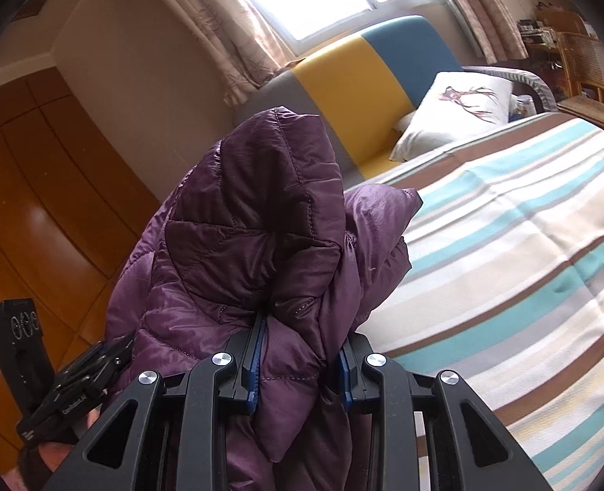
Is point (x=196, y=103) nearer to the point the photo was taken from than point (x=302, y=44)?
no
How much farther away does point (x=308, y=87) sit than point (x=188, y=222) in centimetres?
about 82.4cm
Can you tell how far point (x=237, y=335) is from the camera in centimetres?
about 9.4cm
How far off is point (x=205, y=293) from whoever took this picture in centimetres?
about 10.9cm
